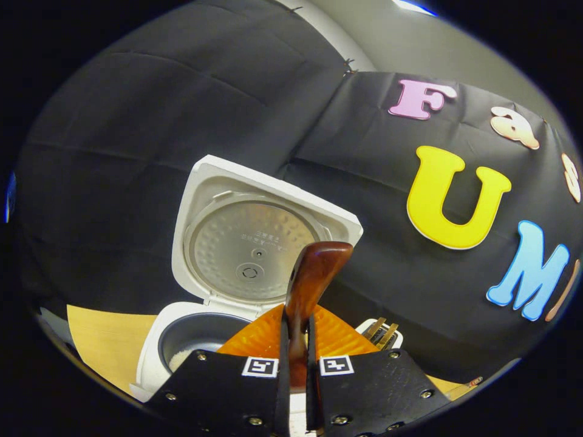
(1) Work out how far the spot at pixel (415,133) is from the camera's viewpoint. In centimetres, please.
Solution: 56.4 centimetres
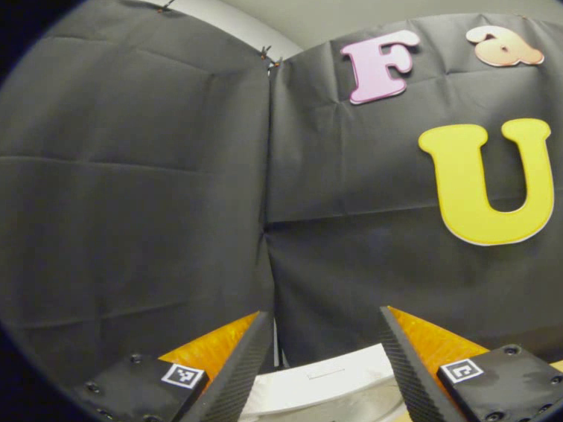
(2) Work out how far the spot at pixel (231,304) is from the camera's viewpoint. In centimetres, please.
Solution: 69.3 centimetres
